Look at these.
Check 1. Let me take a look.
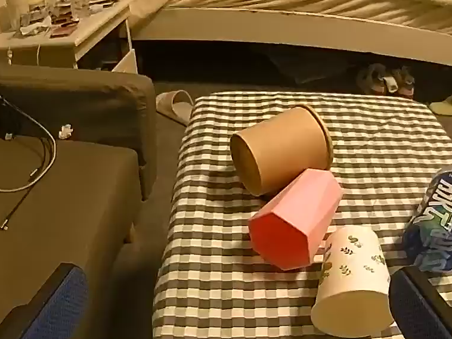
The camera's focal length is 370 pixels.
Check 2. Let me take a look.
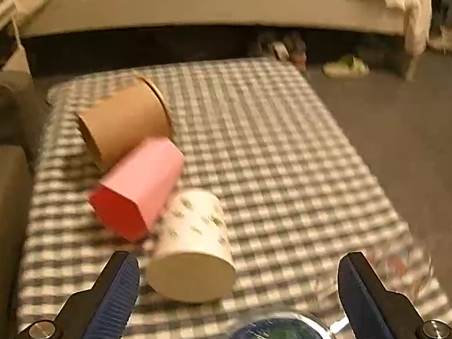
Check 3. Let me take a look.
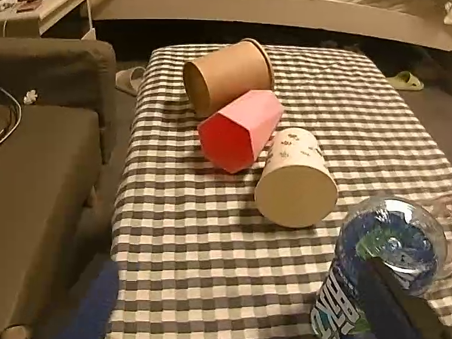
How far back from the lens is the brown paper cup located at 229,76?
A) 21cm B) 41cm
B
